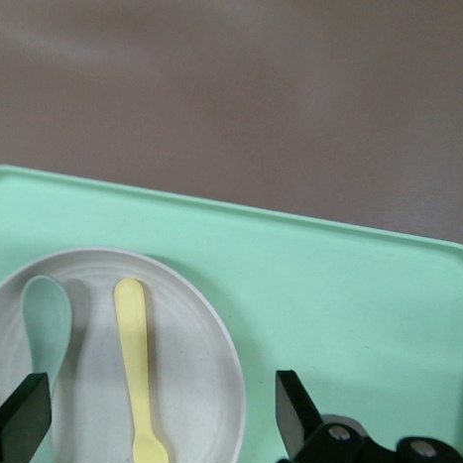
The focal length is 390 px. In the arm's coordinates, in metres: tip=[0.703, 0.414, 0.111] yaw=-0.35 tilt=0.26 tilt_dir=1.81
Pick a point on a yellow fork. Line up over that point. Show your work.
Yellow fork: pixel (133, 368)
Spot straight below the gripper: (194, 340)
Offset right in the image ≈ -0.042 m
Offset up in the image ≈ -0.017 m
Image right, in the arm's axes = (cos(yaw), sin(yaw)) = (cos(-0.35), sin(-0.35)) = (0.939, -0.343)
Image up, in the arm's axes = (-sin(yaw), cos(yaw)) = (0.343, 0.939)
Move = offset right × image right + offset up × image up = -0.042 × (0.939, -0.343) + (-0.017) × (0.343, 0.939) = (-0.045, -0.002) m
Target = tip + move = (0.703, 0.414) + (-0.045, -0.002) = (0.658, 0.412) m
Distance to move = √((-0.045)² + (-0.002)²) = 0.045 m
Lined up to begin with (within 0.02 m)? 0.045 ≥ 0.02, so no
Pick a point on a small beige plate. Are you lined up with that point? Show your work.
Small beige plate: pixel (201, 392)
Spot straight below the gripper: (194, 340)
Offset right in the image ≈ 0.004 m
Offset up in the image ≈ -0.035 m
Image right, in the arm's axes = (cos(yaw), sin(yaw)) = (cos(-0.35), sin(-0.35)) = (0.939, -0.343)
Image up, in the arm's axes = (-sin(yaw), cos(yaw)) = (0.343, 0.939)
Move = offset right × image right + offset up × image up = 0.004 × (0.939, -0.343) + (-0.035) × (0.343, 0.939) = (-0.008, -0.034) m
Target = tip + move = (0.703, 0.414) + (-0.008, -0.034) = (0.695, 0.380) m
Distance to move = √((-0.008)² + (-0.034)²) = 0.035 m
Lined up (within 0.02 m)? 0.035 ≥ 0.02, so no
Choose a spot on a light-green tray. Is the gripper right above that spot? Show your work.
Light-green tray: pixel (345, 297)
Spot straight below the gripper: (194, 340)
Offset right in the image ≈ 0.103 m
Offset up in the image ≈ 0.028 m
Image right, in the arm's axes = (cos(yaw), sin(yaw)) = (cos(-0.35), sin(-0.35)) = (0.939, -0.343)
Image up, in the arm's axes = (-sin(yaw), cos(yaw)) = (0.343, 0.939)
Move = offset right × image right + offset up × image up = 0.103 × (0.939, -0.343) + 0.028 × (0.343, 0.939) = (0.106, -0.009) m
Target = tip + move = (0.703, 0.414) + (0.106, -0.009) = (0.809, 0.405) m
Distance to move = √(0.106² + (-0.009)²) = 0.106 m
Lined up (within 0.02 m)? 0.106 ≥ 0.02, so no
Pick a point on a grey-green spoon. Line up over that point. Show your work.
Grey-green spoon: pixel (48, 322)
Spot straight below the gripper: (194, 340)
Offset right in the image ≈ -0.097 m
Offset up in the image ≈ 0.015 m
Image right, in the arm's axes = (cos(yaw), sin(yaw)) = (cos(-0.35), sin(-0.35)) = (0.939, -0.343)
Image up, in the arm's axes = (-sin(yaw), cos(yaw)) = (0.343, 0.939)
Move = offset right × image right + offset up × image up = -0.097 × (0.939, -0.343) + 0.015 × (0.343, 0.939) = (-0.086, 0.047) m
Target = tip + move = (0.703, 0.414) + (-0.086, 0.047) = (0.617, 0.461) m
Distance to move = √((-0.086)² + 0.047²) = 0.098 m
Lined up to begin with (within 0.02 m)? 0.098 ≥ 0.02, so no
